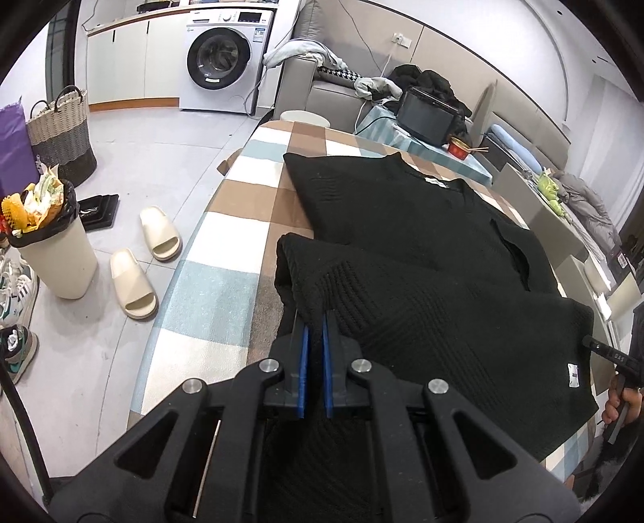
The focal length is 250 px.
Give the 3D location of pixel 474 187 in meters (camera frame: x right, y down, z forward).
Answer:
(0.448, -0.186, 0.570)

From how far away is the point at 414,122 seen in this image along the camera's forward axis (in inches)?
39.71

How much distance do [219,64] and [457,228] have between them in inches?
83.57

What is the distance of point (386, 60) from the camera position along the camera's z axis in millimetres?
1793

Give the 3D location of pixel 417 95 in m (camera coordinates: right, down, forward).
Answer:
(0.495, -0.757, 0.938)

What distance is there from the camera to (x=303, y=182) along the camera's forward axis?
32.4 cm

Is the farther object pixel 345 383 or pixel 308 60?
pixel 308 60

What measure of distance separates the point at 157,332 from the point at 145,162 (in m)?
1.44

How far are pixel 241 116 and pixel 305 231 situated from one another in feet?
6.36

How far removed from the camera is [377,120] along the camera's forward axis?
4.185ft

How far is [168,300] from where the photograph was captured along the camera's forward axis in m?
0.19

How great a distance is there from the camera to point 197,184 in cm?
111.1

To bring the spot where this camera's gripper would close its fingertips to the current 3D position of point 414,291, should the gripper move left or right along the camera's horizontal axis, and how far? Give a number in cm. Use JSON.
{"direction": "right", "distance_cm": 8.2}

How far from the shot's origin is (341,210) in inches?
11.59

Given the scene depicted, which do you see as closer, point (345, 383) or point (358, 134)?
point (345, 383)

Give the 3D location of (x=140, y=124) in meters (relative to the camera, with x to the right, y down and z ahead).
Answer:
(-1.414, -1.059, 1.458)

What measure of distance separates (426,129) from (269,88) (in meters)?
1.32

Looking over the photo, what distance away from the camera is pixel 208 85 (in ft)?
4.95

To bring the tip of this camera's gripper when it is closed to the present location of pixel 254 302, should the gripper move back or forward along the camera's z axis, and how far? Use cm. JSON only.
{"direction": "forward", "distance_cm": 8.2}

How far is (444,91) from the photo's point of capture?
4.941 feet

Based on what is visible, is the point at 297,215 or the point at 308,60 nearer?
the point at 297,215

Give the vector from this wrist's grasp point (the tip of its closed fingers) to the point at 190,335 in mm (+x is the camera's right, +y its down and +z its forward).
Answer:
(-99, 31, 45)

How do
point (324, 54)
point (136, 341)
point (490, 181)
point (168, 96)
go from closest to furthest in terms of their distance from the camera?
1. point (136, 341)
2. point (490, 181)
3. point (324, 54)
4. point (168, 96)

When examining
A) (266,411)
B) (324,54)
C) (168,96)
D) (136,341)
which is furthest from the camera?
(168,96)

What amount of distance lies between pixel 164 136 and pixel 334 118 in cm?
120.0

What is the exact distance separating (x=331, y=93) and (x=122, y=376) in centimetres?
181.3

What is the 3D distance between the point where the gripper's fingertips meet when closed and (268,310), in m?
0.09
